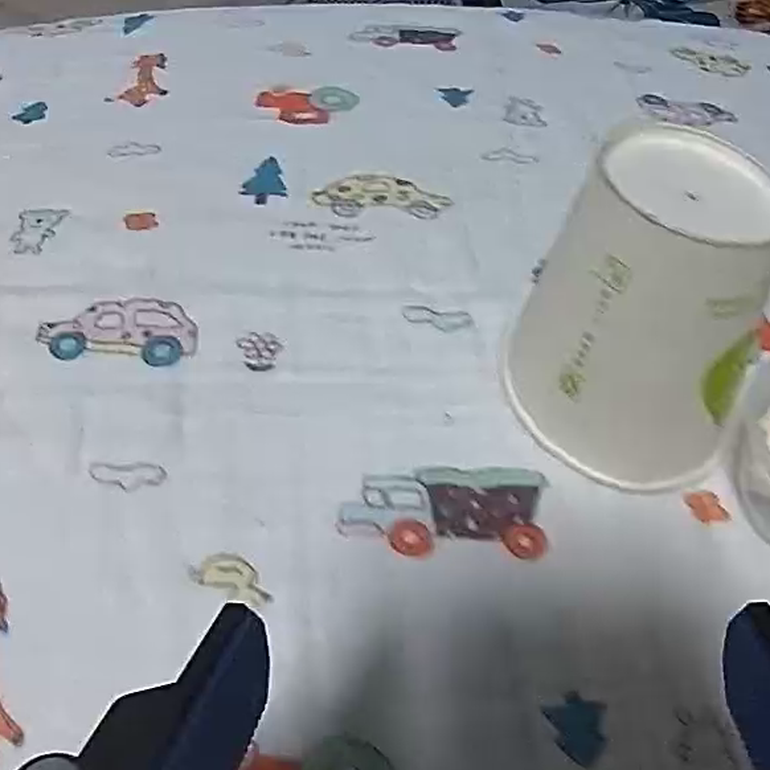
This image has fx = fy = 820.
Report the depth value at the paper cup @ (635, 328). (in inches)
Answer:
7.7 in
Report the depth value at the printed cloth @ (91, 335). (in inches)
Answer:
9.4 in
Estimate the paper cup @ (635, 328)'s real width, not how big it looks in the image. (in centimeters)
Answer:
5.9 cm
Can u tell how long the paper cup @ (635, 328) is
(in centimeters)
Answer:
10.0 cm
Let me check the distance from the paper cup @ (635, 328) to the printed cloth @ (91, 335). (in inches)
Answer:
6.6 in
